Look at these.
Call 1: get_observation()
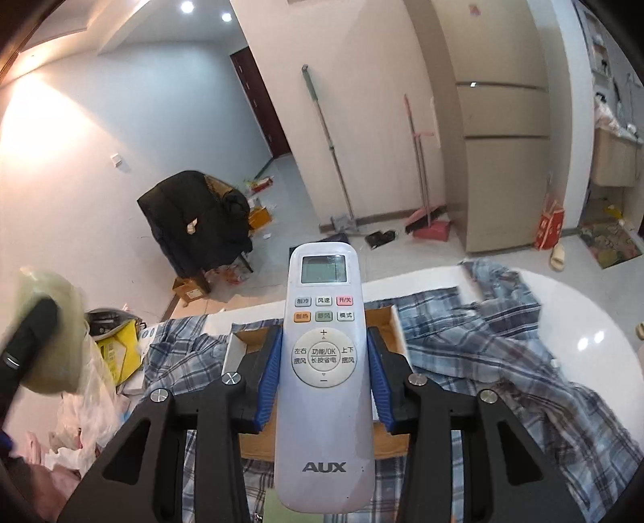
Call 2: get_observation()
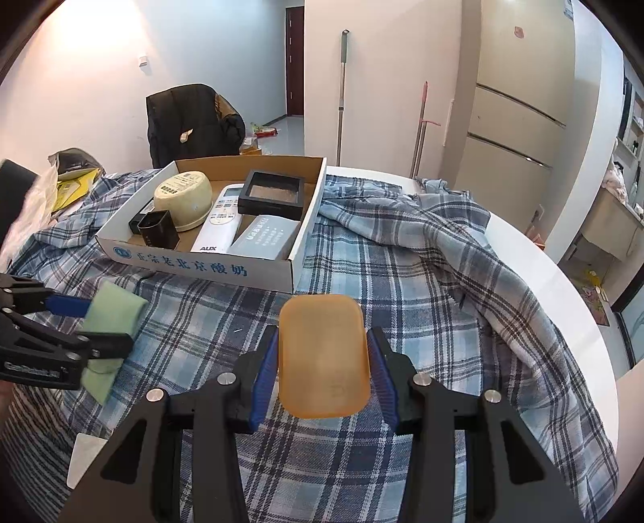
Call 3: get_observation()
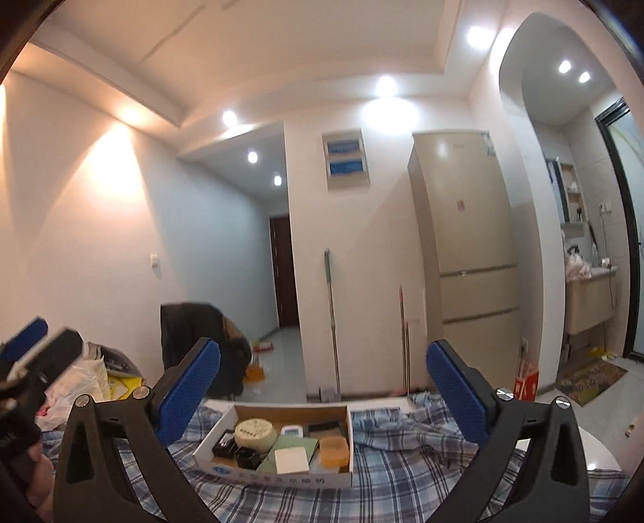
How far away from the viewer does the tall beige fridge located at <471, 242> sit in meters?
1.12

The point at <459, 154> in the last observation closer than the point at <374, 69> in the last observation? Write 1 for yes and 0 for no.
1

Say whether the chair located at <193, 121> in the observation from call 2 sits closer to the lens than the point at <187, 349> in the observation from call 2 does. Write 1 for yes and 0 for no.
0

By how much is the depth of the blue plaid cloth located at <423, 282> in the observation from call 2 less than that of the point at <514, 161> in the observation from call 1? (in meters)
0.60

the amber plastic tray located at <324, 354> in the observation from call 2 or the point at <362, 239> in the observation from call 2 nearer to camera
amber plastic tray located at <324, 354> in the observation from call 2

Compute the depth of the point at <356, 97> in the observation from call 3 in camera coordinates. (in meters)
1.71

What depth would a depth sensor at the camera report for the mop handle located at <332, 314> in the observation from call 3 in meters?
1.74

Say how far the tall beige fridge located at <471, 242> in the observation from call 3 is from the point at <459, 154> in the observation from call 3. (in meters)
0.50

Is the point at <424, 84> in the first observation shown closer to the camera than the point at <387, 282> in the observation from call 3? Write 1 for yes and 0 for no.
1

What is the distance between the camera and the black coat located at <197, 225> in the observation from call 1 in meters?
1.28

